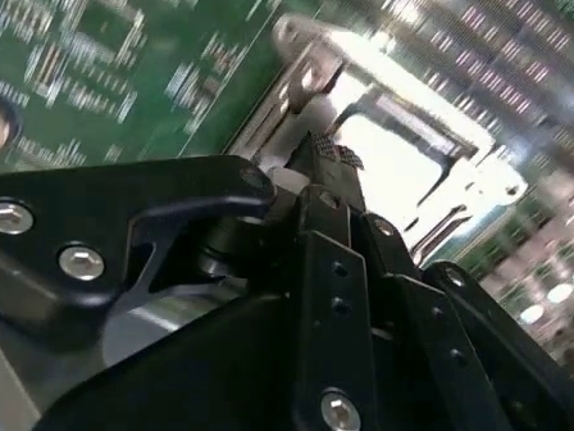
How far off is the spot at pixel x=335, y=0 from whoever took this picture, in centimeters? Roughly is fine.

About 14 cm

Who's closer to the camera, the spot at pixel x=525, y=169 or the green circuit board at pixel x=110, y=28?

The green circuit board at pixel x=110, y=28

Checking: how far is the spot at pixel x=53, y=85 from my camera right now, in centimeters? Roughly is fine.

About 16 cm

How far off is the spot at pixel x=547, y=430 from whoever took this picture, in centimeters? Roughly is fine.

About 9 cm

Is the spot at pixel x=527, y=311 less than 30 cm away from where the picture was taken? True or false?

True

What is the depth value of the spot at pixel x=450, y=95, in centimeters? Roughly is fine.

About 16 cm

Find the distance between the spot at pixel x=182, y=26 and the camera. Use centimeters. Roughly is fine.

About 15 cm

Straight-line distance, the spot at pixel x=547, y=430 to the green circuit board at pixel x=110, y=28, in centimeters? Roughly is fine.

About 15 cm

